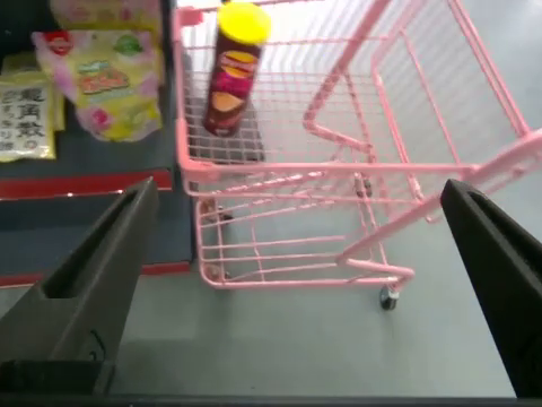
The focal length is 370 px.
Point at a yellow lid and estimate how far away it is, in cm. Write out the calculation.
Location: (244, 22)
Endpoints: (218, 19), (269, 26)
Span in the image = √((269 - 218)² + (26 - 19)²) = 51 px
Real span ≈ 6.4 cm
Depth = focal length · real span / span in the image = 370 · 6.4 / 51 = 46.4 cm
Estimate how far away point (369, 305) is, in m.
1.143
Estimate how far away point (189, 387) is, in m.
1.004
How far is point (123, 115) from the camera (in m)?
0.662
